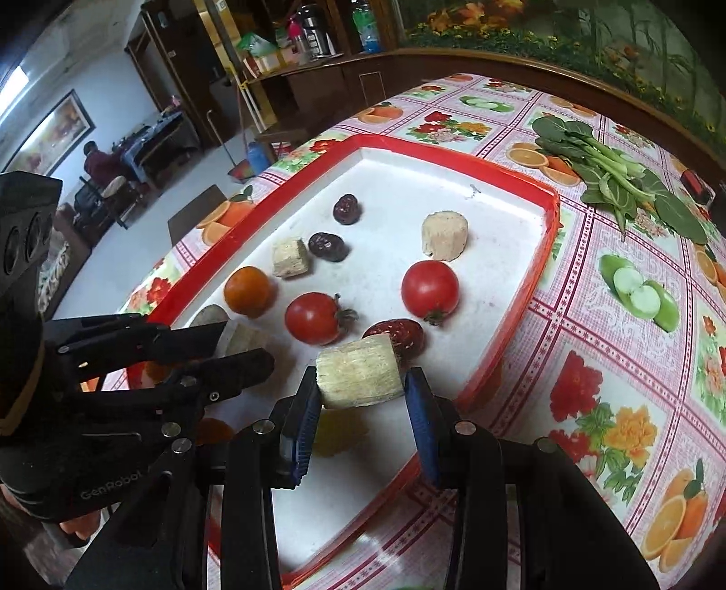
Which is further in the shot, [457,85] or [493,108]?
[457,85]

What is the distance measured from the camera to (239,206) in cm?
25.9

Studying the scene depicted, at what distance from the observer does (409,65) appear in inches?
35.40

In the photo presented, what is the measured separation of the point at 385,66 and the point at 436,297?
136.5 cm

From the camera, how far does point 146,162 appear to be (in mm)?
2244

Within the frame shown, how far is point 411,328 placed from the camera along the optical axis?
14.1 cm

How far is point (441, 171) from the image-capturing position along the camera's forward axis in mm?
213

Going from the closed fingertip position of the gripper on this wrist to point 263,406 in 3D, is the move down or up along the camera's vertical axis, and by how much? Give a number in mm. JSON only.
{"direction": "down", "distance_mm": 24}

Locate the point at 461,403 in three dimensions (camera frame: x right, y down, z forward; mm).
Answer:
(41, 42, 105)

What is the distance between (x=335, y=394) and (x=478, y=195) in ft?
0.615

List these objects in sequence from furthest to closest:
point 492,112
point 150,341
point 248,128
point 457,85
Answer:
point 248,128 → point 457,85 → point 492,112 → point 150,341

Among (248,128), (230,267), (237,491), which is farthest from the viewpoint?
(248,128)

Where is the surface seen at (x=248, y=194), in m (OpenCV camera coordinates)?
(-0.119, -0.115, 0.266)

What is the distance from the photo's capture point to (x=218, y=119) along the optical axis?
260.6 cm

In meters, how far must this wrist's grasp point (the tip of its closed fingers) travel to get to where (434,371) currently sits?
0.038

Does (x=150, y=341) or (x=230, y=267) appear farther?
(x=230, y=267)

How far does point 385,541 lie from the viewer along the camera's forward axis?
98mm

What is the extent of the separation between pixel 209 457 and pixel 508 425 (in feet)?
0.426

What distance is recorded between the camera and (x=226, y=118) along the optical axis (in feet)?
8.914

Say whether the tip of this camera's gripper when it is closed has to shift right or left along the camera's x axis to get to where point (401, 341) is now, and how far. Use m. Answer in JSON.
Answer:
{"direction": "right", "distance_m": 0.019}

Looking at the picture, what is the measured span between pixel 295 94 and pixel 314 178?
4.874ft

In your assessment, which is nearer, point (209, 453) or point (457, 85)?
point (209, 453)

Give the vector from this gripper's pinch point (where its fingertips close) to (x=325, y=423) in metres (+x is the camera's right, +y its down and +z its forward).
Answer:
(-0.019, 0.027, 0.007)

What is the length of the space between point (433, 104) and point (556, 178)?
8.80 inches

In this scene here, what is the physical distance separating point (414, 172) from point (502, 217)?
0.093 meters

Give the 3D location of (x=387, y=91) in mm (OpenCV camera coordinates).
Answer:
(132, -1025, 1072)

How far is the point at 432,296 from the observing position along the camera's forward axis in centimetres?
13.6
